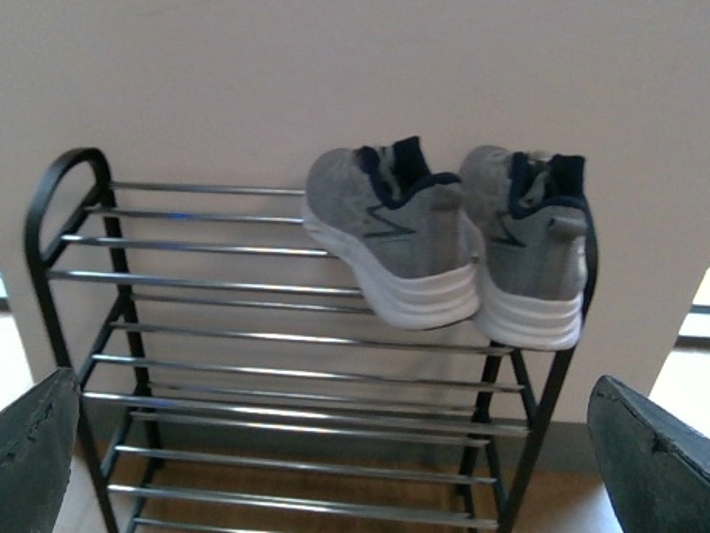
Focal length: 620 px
- Report the distance the sneakers at x=445, y=238 lies ahead of the fingertips along the gripper's heading. Use mm. Tell me briefly. Don't guess: give "missing" if it isn't shown.
- Around 290mm to go.
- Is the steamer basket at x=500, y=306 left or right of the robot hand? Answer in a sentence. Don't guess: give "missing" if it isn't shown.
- missing
